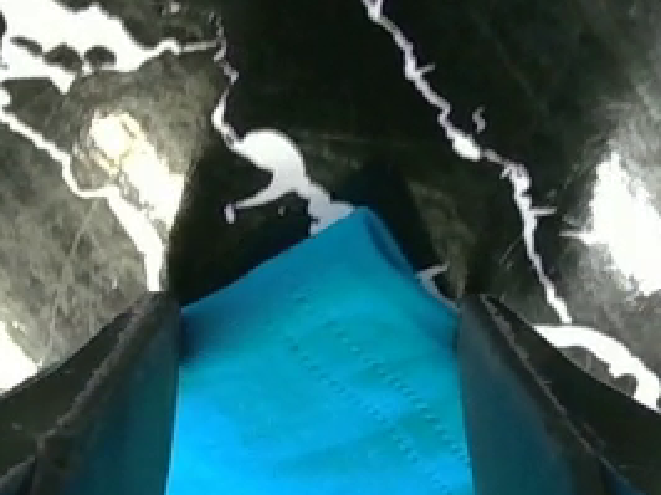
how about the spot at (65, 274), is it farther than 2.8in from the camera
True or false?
true
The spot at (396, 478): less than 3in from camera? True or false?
false
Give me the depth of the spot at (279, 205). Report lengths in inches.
5.8
